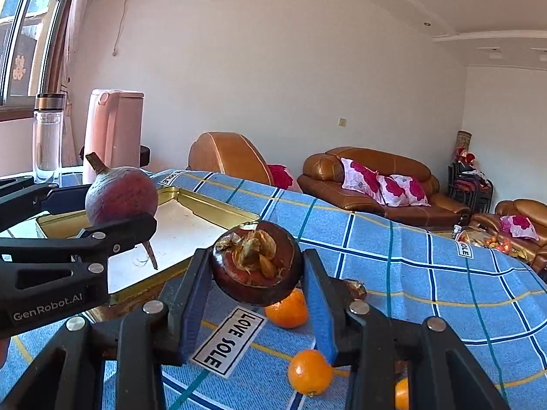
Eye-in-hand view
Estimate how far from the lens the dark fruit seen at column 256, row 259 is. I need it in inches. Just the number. 4.1
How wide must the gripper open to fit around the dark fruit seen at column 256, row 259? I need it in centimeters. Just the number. 3.7
